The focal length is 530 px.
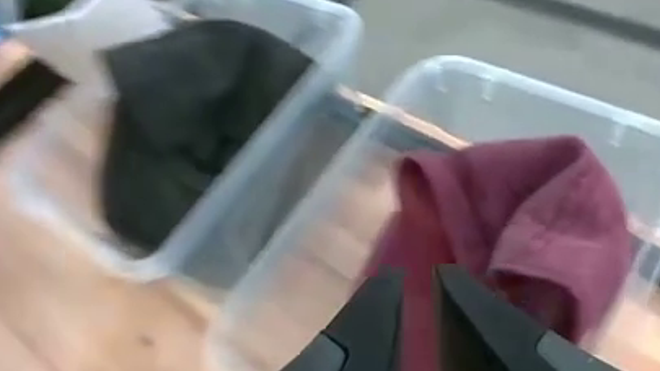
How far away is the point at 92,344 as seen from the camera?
493 millimetres

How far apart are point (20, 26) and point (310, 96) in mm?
351

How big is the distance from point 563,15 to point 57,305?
1.713 metres

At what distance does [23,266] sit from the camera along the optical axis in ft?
1.857

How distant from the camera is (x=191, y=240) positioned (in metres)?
0.340

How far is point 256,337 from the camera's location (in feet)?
1.476

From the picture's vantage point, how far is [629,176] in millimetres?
313

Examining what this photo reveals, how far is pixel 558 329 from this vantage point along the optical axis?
0.776 ft

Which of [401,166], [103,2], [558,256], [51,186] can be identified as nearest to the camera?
[558,256]

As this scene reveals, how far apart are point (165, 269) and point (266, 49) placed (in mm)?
226

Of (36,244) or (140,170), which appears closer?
(140,170)

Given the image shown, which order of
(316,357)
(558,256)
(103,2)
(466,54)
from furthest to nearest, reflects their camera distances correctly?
(466,54)
(103,2)
(558,256)
(316,357)

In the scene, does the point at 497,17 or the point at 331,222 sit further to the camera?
the point at 497,17

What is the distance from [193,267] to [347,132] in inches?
7.31

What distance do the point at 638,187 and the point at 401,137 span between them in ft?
0.514

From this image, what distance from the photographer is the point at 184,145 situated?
0.473 metres

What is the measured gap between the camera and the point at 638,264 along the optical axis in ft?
0.847

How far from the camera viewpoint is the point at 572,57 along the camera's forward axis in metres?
1.603

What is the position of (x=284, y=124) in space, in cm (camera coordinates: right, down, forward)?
(-3.0, -4.2, 36.9)

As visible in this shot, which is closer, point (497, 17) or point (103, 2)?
point (103, 2)

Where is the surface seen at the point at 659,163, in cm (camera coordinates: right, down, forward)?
(19.1, -1.3, 29.1)

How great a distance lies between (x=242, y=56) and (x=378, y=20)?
156.4 cm

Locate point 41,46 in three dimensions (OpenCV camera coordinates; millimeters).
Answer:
(-292, -142, 568)
